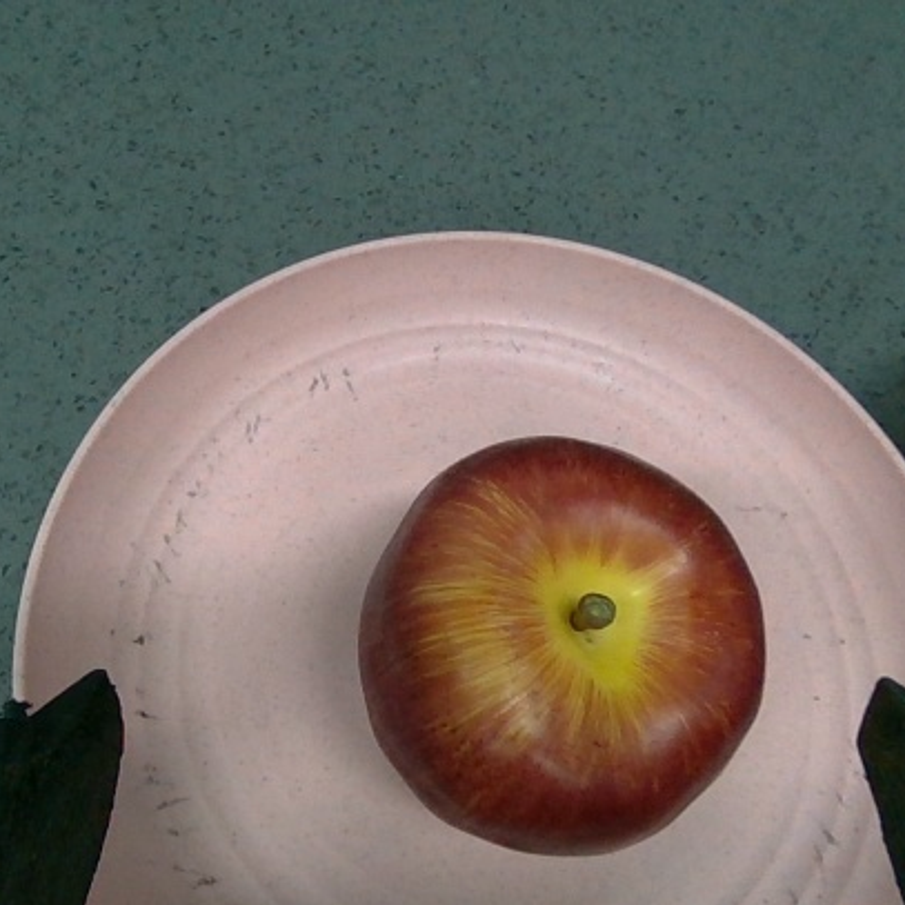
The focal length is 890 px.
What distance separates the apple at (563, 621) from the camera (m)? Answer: 0.149
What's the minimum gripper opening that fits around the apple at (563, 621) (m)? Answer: 0.070
